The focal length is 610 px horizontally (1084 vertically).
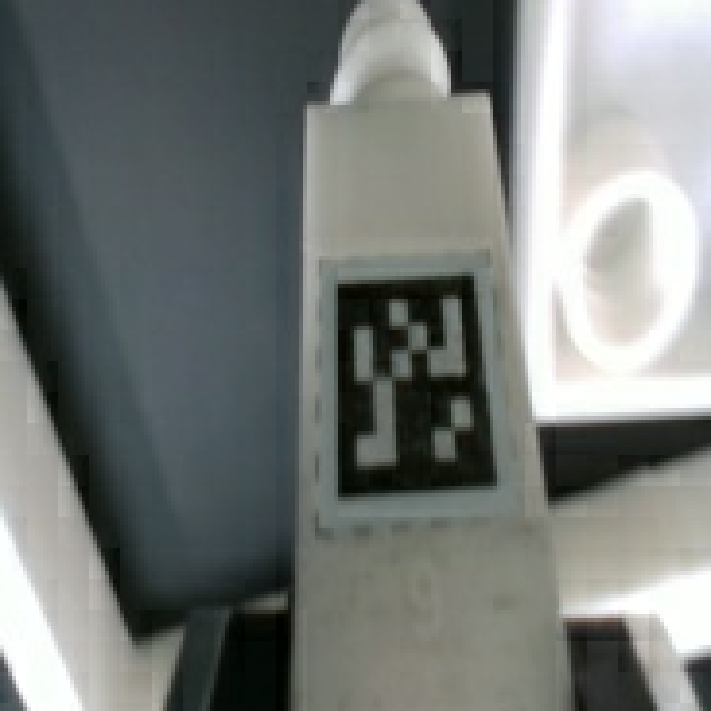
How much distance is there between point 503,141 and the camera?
17.8 cm

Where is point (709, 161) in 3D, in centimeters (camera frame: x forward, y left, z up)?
(17.2, -10.1, 3.1)

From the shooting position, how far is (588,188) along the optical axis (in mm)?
169

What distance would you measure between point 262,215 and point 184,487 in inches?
2.77

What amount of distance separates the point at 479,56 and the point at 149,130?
3.91 inches

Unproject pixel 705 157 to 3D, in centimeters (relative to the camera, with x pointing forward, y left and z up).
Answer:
(17.1, -10.0, 3.2)

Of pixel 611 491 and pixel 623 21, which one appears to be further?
pixel 611 491

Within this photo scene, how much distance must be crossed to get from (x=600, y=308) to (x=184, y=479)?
0.146 m

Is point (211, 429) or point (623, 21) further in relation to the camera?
point (211, 429)

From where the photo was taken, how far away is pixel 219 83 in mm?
181

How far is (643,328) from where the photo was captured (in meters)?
0.175

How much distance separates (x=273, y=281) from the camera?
0.199 metres

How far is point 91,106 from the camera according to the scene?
0.187 metres

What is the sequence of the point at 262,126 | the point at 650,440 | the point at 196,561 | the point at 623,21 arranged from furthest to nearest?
the point at 196,561
the point at 650,440
the point at 262,126
the point at 623,21

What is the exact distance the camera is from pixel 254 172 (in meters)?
0.188

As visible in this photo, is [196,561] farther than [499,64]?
Yes

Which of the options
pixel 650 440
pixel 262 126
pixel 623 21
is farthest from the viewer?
pixel 650 440

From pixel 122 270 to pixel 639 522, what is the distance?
177mm

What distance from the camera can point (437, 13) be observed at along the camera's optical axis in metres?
0.169

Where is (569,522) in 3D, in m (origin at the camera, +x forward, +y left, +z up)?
(0.212, -0.074, -0.033)

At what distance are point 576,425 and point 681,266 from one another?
4.8 centimetres

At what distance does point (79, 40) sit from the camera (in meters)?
0.181
